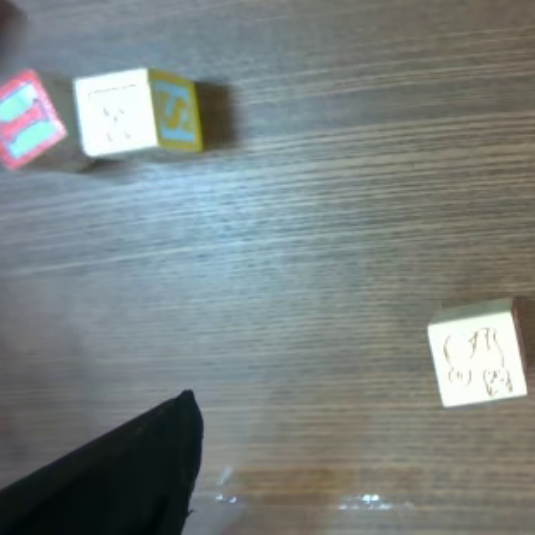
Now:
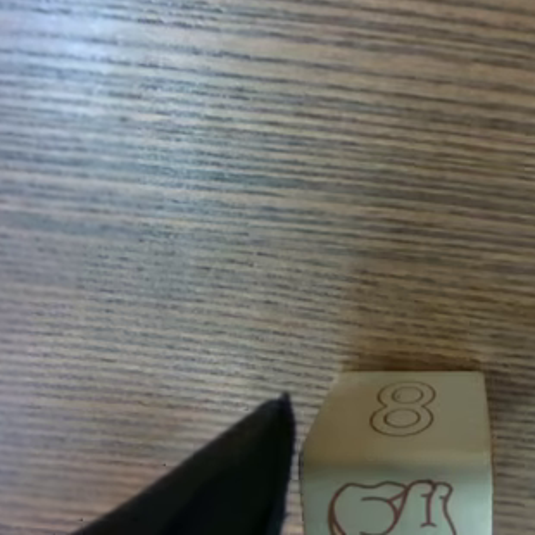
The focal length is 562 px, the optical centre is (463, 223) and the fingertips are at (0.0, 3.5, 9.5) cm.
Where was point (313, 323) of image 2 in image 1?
[424, 286]
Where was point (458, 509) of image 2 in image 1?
[500, 340]
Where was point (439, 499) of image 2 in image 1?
[491, 336]
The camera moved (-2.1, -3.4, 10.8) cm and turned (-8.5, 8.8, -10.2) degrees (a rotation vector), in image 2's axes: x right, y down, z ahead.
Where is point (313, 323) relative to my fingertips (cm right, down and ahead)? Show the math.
Same point in image 1: (424, 286)
Lens distortion: small
With the camera's turn undone = (424, 286) rotated by (8.5, -8.8, 10.2) degrees = (333, 187)
Disparity in y = 187 - 323 = -136 px
Pixels from centre = 187 - 223 = -36 px
Depth = (focal length * move down - pixels from centre * move ahead) / disparity = (562 * (-3.4) - (-36) * 10.8) / (-136) = (-1910.8 - (-388.8)) / (-136) = -1522 / (-136) = 11.2 cm
Right of the camera = (x - centre x) * depth / focal length = (313 - 463) * 11.2 / 562 = -3.0 cm
Down from the camera = (y - centre y) * depth / focal length = (323 - 223) * 11.2 / 562 = 2.0 cm
Offset = (right, down, depth) - fingertips = (-3.0, 2.0, 11.2) - (0.0, 3.5, 9.5) = (-3.0, -1.5, 1.7) cm
Between the fingers? no
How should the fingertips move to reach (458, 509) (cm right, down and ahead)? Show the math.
Same point in image 1: (500, 340)
Lens distortion: small
With the camera's turn undone = (500, 340) rotated by (8.5, -8.8, 10.2) degrees = (400, 253)
Disparity in y = 253 - 509 = -256 px
Pixels from centre = 253 - 223 = 30 px
Depth = (focal length * move down - pixels from centre * move ahead) / disparity = (562 * (-3.4) - 30 * 10.8) / (-256) = (-1910.8 - 324) / (-256) = -2234.8 / (-256) = 8.7 cm
Right of the camera = (x - centre x) * depth / focal length = (458 - 463) * 8.7 / 562 = -0.1 cm
Down from the camera = (y - centre y) * depth / focal length = (509 - 223) * 8.7 / 562 = 4.4 cm
Offset = (right, down, depth) - fingertips = (-0.1, 4.4, 8.7) - (0.0, 3.5, 9.5) = (-0.1, 0.9, -0.8) cm
Between the fingers? yes
